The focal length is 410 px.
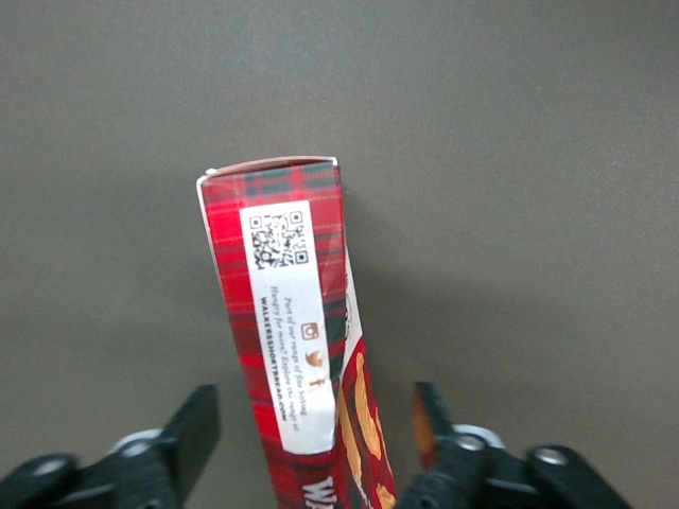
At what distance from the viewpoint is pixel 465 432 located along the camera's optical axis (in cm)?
12.4

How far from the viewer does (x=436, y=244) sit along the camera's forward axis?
0.722 ft

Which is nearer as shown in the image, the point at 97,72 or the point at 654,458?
the point at 97,72

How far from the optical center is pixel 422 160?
212 millimetres

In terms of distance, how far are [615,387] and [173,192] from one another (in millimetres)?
271

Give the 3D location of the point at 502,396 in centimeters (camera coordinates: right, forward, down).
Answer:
(9.2, 23.7, 7.9)

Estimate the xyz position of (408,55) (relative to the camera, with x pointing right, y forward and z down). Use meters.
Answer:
(0.033, 0.203, -0.101)

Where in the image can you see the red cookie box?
[297,339]

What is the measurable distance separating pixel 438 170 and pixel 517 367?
121mm

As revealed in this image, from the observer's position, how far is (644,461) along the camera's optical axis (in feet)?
0.811

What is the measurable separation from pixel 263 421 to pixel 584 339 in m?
0.196

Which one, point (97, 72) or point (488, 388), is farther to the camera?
point (488, 388)

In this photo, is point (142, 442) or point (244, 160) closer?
point (142, 442)

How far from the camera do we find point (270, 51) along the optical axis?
20.0cm

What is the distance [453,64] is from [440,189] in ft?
0.203

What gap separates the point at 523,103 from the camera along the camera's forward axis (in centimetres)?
20.9

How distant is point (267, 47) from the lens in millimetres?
200

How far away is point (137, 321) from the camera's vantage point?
0.221m
